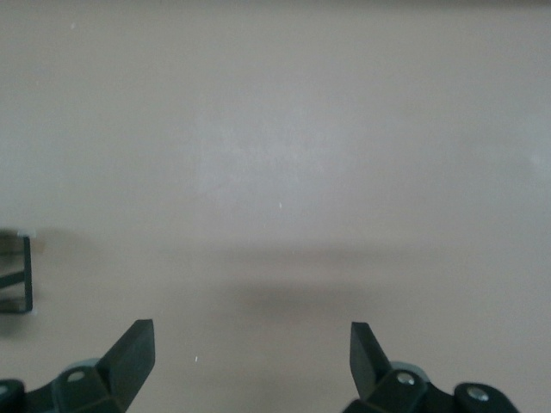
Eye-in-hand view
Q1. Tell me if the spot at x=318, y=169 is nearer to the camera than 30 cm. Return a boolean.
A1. false

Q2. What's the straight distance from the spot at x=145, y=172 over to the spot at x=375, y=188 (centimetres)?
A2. 38.2 cm

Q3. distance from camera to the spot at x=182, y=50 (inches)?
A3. 21.3 in

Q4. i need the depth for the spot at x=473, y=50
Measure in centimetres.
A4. 53.2 cm

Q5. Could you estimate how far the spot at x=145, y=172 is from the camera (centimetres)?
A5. 55.2 cm

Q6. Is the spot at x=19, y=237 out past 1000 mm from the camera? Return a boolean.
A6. false

